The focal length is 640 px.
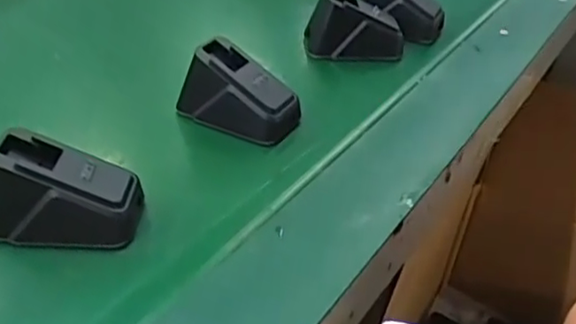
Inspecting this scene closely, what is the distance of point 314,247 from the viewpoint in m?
0.301

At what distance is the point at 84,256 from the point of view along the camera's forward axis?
0.953ft

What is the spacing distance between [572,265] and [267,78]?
2.105 ft

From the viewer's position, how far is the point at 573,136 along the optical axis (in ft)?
2.481

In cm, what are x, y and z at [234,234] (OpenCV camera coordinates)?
(-2.5, 3.4, 30.4)

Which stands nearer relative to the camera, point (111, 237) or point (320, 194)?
point (111, 237)

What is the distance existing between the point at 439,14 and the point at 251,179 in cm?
23.4

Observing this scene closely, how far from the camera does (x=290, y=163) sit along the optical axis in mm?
358

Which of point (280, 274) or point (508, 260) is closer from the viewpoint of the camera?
point (280, 274)

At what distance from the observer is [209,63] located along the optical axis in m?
0.370

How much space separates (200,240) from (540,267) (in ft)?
2.324

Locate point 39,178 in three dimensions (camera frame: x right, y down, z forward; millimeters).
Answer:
(-109, 7, 282)

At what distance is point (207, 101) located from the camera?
0.375m

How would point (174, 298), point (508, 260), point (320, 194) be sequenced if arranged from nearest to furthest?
point (174, 298) → point (320, 194) → point (508, 260)

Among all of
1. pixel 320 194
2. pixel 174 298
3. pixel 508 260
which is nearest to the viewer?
pixel 174 298

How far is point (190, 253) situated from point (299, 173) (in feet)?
0.267

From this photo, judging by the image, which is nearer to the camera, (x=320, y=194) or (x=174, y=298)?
(x=174, y=298)

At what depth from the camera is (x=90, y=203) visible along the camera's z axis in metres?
0.287

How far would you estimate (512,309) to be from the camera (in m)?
0.956

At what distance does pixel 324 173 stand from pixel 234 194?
53 mm

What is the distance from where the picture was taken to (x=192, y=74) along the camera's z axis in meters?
0.375

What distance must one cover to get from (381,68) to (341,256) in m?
0.202

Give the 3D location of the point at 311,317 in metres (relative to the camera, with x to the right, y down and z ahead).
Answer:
(0.010, 0.065, 0.267)
